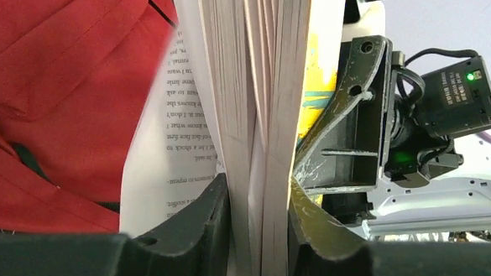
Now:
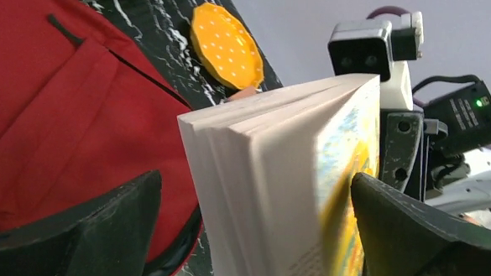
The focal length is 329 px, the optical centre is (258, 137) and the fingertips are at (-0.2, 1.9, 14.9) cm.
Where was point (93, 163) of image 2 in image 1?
[107, 90]
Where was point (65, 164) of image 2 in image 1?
[80, 81]
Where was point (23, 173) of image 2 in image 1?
[39, 77]
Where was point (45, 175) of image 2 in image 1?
[59, 86]
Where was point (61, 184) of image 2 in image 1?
[73, 100]
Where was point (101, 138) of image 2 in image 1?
[118, 68]
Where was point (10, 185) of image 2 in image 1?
[24, 85]
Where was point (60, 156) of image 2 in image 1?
[77, 73]
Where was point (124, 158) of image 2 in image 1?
[137, 95]
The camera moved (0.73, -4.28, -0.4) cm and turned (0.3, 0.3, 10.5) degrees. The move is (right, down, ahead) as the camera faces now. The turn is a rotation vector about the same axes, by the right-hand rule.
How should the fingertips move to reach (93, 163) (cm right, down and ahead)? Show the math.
In image 1: (107, 90)
Lens distortion: small
Without the rotation = (107, 90) rotated by (-0.3, -0.3, -10.5) degrees = (99, 120)
Shift in y = 120 − 163 = -43 px
Pixels from centre = 120 − 137 = -17 px
Depth = (focal length × move down − pixels from centre × move ahead) ÷ shift = (329 × (-4.28) − (-17) × (-0.4)) ÷ (-43) = (-1408.12 − 6.8) ÷ (-43) = -1414.92 ÷ (-43) = 32.9 cm
Right of the camera ≈ -16.7 cm
Down from the camera ≈ 2.6 cm
Offset = (right, down, depth) − fingertips = (-16.7, 2.6, 32.9) − (-0.2, 1.9, 14.9) = (-16.5, 0.7, 18.0) cm
Between the fingers? no
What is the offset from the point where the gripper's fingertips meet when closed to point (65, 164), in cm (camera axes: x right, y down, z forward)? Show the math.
In image 1: (80, 81)
Lens distortion: small
Without the rotation = (80, 81) rotated by (-0.3, -0.3, -10.5) degrees = (71, 116)
Shift in y = 116 − 164 = -48 px
Pixels from centre = 116 − 137 = -21 px
Depth = (focal length × move down − pixels from centre × move ahead) ÷ shift = (329 × (-4.28) − (-21) × (-0.4)) ÷ (-48) = (-1408.12 − 8.4) ÷ (-48) = -1416.52 ÷ (-48) = 29.5 cm
Right of the camera ≈ -17.6 cm
Down from the camera ≈ 2.4 cm
Offset = (right, down, depth) − fingertips = (-17.6, 2.4, 29.5) − (-0.2, 1.9, 14.9) = (-17.4, 0.5, 14.6) cm
Between the fingers? no
